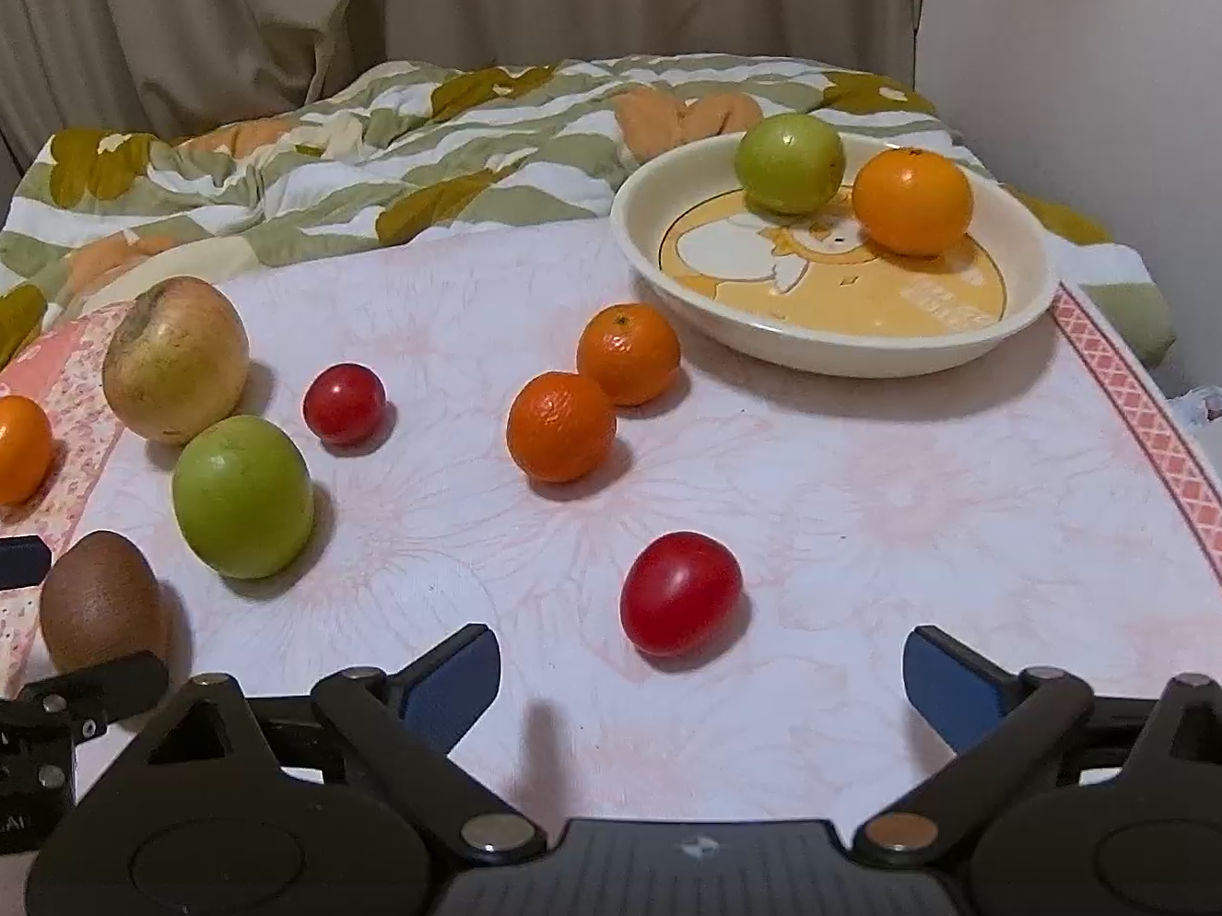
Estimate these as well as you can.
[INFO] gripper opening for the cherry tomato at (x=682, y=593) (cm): 3.1
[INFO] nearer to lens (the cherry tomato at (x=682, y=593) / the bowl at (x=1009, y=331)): cherry tomato
